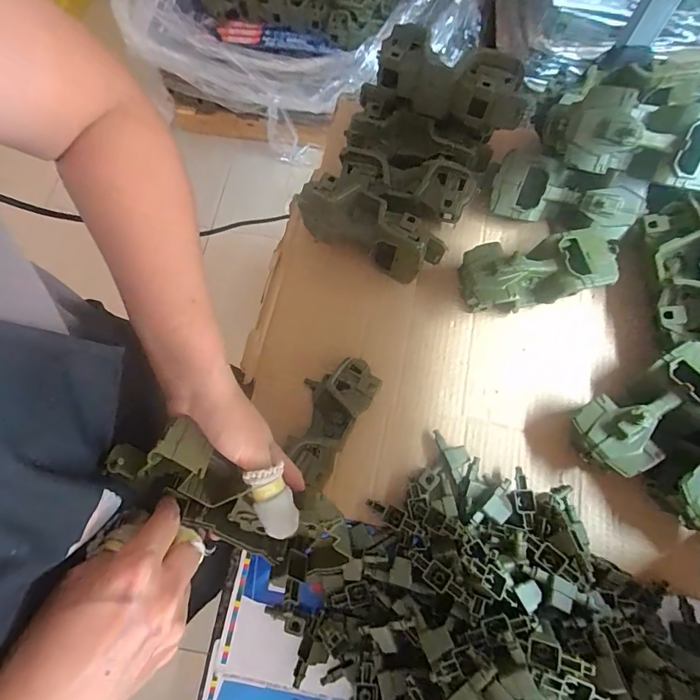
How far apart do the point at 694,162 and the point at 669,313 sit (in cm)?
15.8

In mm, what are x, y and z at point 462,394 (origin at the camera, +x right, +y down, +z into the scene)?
(134, 53, 506)

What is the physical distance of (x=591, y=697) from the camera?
0.318m

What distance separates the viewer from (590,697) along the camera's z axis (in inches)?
12.51

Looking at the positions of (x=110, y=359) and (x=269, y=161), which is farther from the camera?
(x=269, y=161)

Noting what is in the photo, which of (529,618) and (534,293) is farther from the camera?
(534,293)

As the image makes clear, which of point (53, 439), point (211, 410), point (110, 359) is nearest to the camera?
point (53, 439)

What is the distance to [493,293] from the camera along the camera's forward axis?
1.606 ft

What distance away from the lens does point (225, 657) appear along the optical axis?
1.342 feet

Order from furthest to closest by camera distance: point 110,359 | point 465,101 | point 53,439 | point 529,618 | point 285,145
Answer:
point 285,145 → point 465,101 → point 529,618 → point 110,359 → point 53,439

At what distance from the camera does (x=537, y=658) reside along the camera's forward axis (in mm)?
339

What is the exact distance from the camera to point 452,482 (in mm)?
450

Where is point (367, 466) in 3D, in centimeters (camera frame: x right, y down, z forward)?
(2.0, 13.0, 47.1)

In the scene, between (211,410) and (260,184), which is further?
(260,184)

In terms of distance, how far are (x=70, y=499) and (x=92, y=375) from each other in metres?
0.062

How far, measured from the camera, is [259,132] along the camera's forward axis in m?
1.517

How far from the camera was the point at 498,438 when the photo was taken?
48.5cm

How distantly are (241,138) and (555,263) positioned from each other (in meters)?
1.407

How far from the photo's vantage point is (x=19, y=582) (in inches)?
6.95

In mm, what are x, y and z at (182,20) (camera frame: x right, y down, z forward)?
(-474, -932, 1208)

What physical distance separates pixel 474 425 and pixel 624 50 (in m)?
0.485

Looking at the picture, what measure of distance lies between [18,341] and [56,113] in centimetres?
15.1

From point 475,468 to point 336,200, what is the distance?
347mm
